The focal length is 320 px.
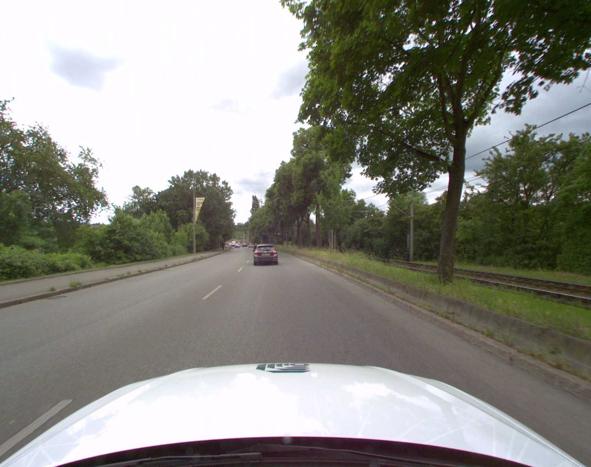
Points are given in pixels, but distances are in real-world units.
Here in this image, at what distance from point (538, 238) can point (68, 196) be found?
42.7m

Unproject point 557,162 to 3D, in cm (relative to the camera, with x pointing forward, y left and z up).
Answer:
(2431, -1863, 500)

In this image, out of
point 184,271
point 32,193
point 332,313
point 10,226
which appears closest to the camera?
point 332,313

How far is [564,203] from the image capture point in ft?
69.5

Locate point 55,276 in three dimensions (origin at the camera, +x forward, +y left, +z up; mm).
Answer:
(13268, 10369, -1846)

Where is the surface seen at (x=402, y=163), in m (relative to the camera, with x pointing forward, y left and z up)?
(14.21, -4.52, 2.97)

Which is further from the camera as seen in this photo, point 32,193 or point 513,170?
point 32,193

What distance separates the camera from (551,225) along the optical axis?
24888 millimetres

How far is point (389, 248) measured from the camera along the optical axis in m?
48.9

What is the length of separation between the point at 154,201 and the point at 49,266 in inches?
2323

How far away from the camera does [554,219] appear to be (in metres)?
25.1

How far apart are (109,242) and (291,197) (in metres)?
20.2

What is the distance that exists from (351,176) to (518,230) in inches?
627

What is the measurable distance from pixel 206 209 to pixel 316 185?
145 ft

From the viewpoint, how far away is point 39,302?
8419 mm

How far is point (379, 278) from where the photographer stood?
35.4 feet

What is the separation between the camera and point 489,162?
1049 inches

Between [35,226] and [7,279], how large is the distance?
1660 cm

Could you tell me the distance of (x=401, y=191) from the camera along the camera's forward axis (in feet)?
43.3

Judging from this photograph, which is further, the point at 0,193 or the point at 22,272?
the point at 0,193

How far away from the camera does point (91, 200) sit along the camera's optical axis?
32.7m

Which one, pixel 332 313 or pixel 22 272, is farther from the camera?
pixel 22 272

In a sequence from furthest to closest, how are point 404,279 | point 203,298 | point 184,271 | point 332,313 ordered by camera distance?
point 184,271, point 404,279, point 203,298, point 332,313
